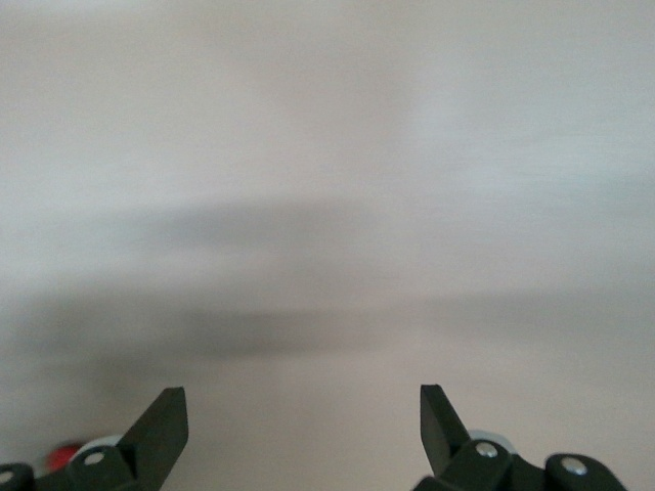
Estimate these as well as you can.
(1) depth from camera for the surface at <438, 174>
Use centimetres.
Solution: The depth is 27.0 cm.
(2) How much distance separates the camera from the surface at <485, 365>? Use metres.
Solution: It's 0.287 m away.
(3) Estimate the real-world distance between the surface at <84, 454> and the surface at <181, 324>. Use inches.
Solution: They're about 8.1 in apart.
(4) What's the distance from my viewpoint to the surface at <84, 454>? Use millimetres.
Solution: The surface at <84, 454> sits about 103 mm away.
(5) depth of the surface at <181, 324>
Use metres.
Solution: It's 0.303 m away.
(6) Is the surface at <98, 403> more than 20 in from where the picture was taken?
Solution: No
